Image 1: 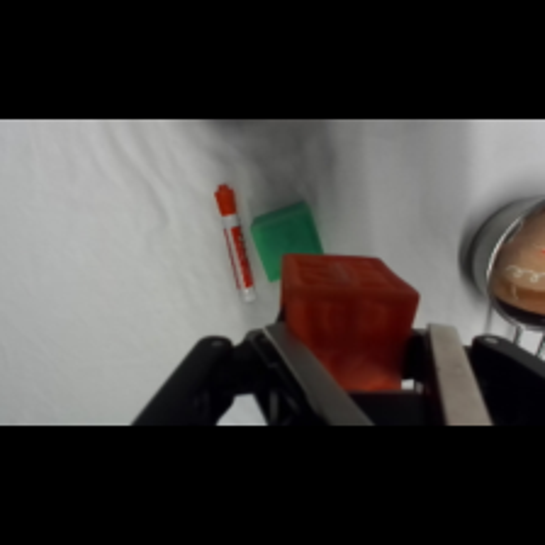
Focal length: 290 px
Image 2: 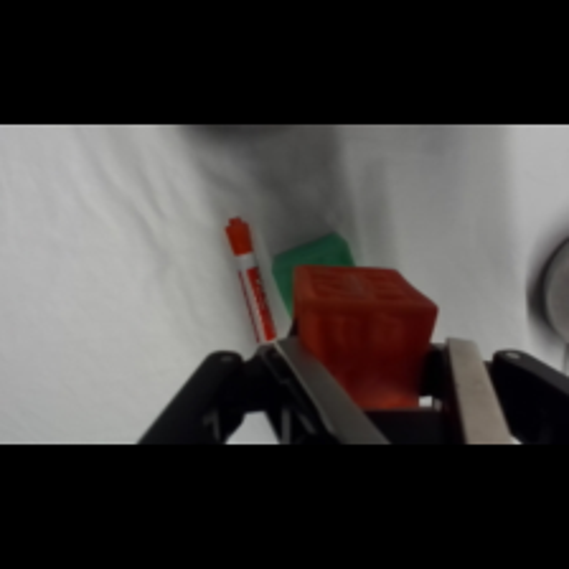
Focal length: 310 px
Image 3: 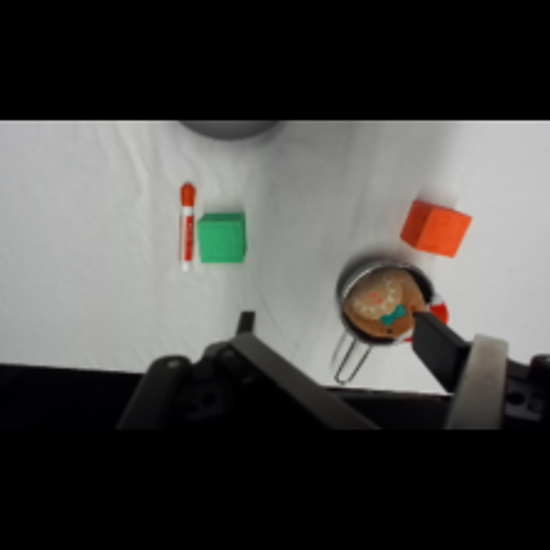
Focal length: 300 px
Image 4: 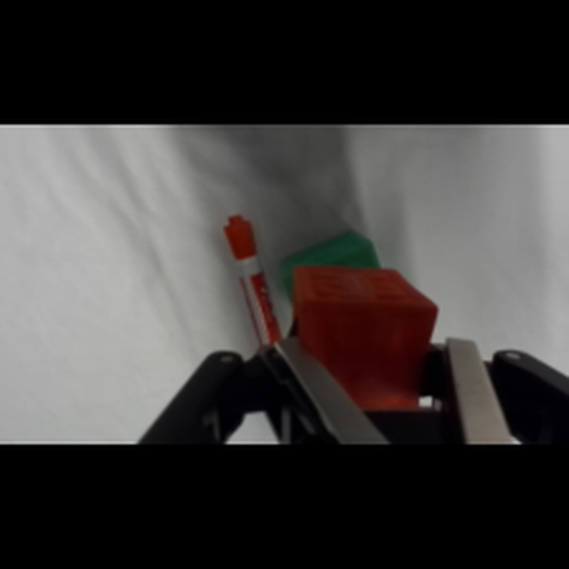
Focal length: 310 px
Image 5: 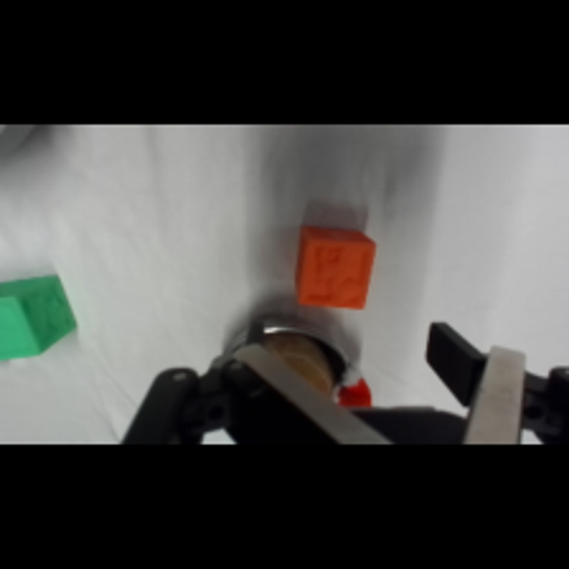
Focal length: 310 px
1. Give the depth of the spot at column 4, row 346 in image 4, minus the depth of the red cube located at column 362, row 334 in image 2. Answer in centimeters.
12.6 cm
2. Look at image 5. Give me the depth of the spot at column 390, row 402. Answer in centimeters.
about 33.8 cm
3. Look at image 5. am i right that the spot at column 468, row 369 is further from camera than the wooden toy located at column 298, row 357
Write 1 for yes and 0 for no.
0
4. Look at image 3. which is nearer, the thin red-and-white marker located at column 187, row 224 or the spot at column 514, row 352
the thin red-and-white marker located at column 187, row 224
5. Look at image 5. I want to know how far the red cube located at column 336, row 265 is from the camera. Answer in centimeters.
about 22.3 cm
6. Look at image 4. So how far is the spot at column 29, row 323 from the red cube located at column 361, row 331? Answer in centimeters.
about 25.4 cm
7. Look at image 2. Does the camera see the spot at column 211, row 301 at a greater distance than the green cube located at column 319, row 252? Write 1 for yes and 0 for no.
1
